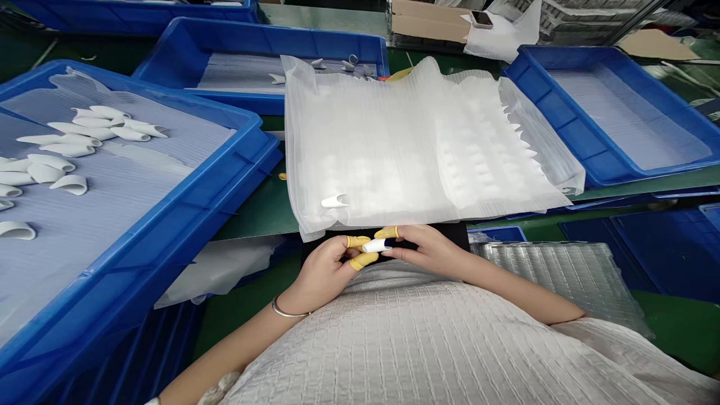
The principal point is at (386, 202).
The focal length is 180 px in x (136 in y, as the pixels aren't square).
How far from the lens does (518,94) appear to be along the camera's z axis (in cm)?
38.2

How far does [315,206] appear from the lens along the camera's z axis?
251 mm

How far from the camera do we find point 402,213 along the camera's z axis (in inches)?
10.09

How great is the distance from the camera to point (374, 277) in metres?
0.301

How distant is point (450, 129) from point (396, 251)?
32.0 cm

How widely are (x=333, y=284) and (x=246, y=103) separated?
55.9 cm

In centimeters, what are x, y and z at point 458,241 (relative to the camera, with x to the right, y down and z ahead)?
(17.7, 12.5, 42.8)

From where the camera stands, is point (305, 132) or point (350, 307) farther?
point (305, 132)

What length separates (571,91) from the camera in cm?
54.2

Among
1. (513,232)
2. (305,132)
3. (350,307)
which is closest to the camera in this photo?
(350,307)

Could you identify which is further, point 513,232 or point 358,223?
point 513,232

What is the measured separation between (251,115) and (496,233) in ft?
3.935

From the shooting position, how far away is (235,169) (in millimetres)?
301

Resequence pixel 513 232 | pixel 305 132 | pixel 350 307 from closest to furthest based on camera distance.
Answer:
1. pixel 350 307
2. pixel 305 132
3. pixel 513 232

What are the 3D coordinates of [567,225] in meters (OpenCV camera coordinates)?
(1.358, 0.225, 1.314)

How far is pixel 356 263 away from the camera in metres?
0.228

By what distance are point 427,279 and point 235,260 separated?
2.611 feet

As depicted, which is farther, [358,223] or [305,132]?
[305,132]

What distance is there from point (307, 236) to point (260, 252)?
1.884 feet

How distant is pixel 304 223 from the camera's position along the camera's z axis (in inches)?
9.52

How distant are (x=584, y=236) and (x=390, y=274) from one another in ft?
5.861

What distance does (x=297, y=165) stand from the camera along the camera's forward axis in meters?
0.260

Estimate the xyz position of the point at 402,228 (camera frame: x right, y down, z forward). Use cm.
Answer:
(2.2, 4.5, 22.9)
